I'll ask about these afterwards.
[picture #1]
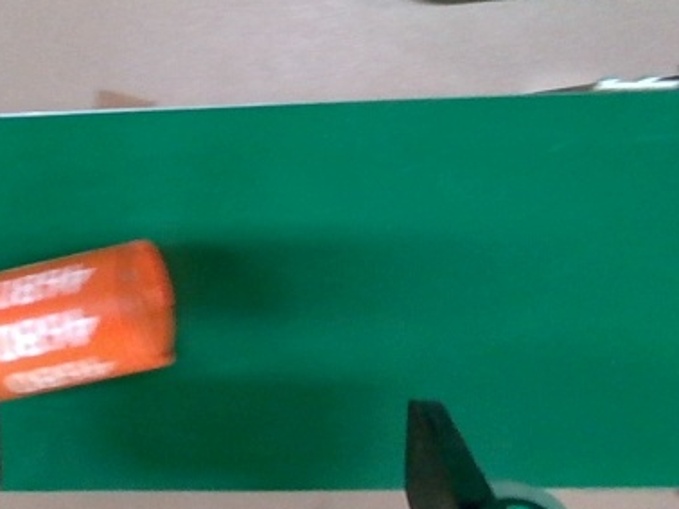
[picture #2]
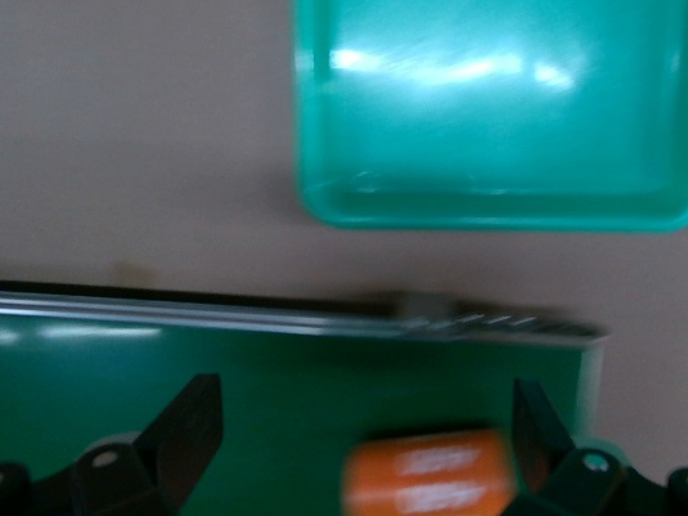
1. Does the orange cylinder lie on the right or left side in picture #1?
left
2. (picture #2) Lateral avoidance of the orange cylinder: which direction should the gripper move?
left
